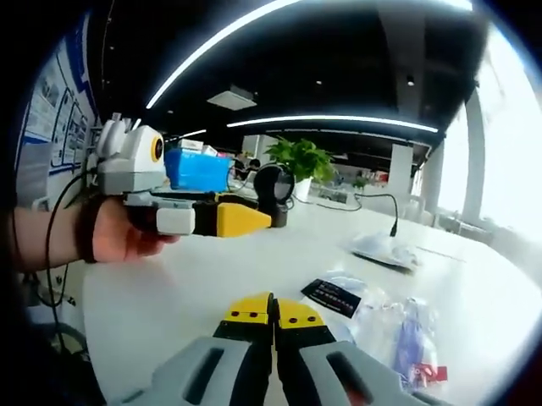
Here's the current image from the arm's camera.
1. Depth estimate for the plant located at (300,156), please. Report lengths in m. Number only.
0.824
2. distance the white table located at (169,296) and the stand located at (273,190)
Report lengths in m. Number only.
0.282
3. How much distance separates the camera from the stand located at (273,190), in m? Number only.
0.368
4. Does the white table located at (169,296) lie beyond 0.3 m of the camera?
Nope.
